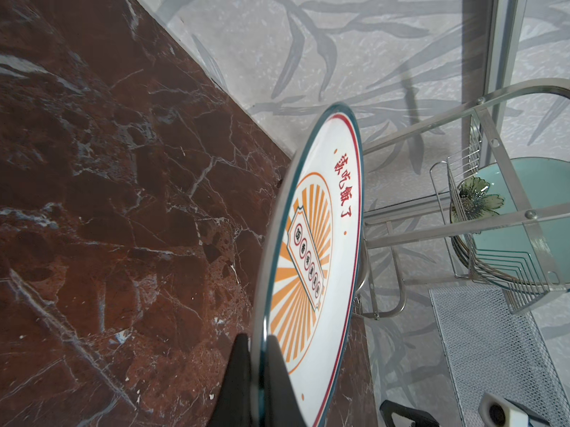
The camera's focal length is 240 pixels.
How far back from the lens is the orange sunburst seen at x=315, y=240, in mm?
164 millimeters

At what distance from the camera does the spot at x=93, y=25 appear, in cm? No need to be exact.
23 centimeters

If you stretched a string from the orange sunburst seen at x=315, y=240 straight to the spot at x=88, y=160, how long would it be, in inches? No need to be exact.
8 inches

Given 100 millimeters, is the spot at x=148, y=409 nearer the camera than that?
no

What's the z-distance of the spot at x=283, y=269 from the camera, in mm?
114 millimeters

